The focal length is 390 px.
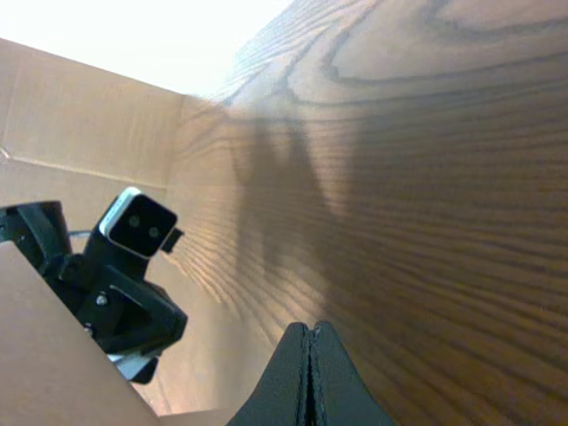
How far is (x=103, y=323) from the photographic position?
0.830 ft

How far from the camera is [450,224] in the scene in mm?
190

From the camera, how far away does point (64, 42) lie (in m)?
0.71

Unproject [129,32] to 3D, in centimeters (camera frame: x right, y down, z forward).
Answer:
(-25.6, -30.0, 64.9)

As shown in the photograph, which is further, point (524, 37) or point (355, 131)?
point (355, 131)

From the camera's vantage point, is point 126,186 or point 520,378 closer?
point 520,378

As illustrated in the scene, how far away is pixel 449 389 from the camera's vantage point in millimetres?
177

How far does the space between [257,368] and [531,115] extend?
295mm

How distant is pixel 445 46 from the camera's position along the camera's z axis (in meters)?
0.21

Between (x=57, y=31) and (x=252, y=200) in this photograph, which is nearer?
(x=252, y=200)

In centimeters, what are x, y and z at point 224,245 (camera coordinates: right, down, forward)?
(-7.2, 4.0, 47.4)

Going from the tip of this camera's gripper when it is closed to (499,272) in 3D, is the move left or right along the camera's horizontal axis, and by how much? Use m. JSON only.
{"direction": "right", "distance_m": 0.089}

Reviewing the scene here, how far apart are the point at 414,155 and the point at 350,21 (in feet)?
0.47

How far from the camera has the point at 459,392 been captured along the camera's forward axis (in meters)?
0.17

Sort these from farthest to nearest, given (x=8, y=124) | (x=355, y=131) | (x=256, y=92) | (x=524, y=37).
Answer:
(x=8, y=124)
(x=256, y=92)
(x=355, y=131)
(x=524, y=37)

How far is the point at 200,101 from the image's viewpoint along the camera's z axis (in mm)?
700

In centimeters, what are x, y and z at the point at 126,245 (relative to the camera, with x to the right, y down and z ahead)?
(-11.7, 2.4, 29.4)

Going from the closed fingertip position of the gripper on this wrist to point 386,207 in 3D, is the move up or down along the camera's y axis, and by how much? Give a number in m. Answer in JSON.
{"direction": "up", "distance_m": 0.038}

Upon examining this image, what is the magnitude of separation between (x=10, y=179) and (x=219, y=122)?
0.44 metres

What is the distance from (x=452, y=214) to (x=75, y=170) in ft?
2.52

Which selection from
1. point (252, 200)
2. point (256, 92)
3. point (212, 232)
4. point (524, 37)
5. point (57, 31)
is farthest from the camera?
point (57, 31)

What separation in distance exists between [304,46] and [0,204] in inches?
26.09

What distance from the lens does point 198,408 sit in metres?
0.47

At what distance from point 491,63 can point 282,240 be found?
21.7 centimetres

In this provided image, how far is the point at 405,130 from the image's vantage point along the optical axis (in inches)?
8.94

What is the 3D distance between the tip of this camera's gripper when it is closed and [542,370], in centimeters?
10.9

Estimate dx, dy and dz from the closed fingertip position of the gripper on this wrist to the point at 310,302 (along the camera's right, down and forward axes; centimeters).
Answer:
(1.5, 3.3, 19.5)
